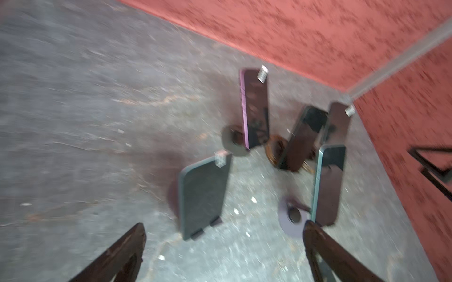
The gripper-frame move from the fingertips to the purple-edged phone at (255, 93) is 0.064 m to the right, 0.025 m up and 0.252 m forward.
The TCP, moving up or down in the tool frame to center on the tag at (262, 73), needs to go 0.056 m up.
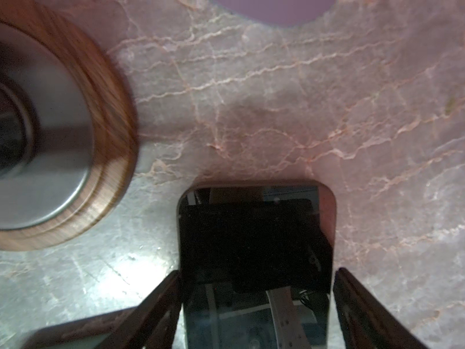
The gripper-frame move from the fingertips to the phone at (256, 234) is 0.001 m to the right, 0.023 m up and 0.005 m forward.
